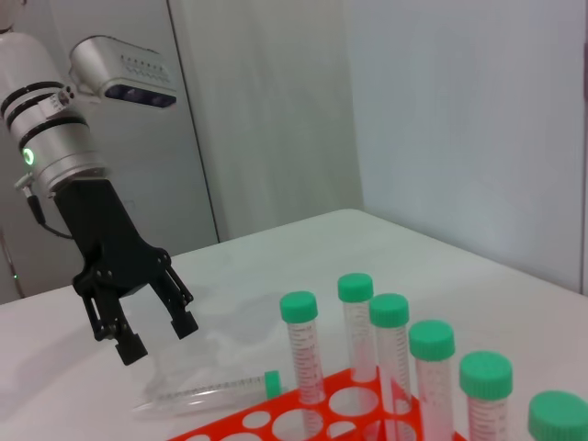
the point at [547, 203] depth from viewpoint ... 56.1 cm
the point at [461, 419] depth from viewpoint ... 39.5 cm
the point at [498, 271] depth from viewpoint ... 61.2 cm
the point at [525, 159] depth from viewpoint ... 57.1 cm
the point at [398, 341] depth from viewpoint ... 29.7 cm
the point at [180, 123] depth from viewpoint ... 204.8 cm
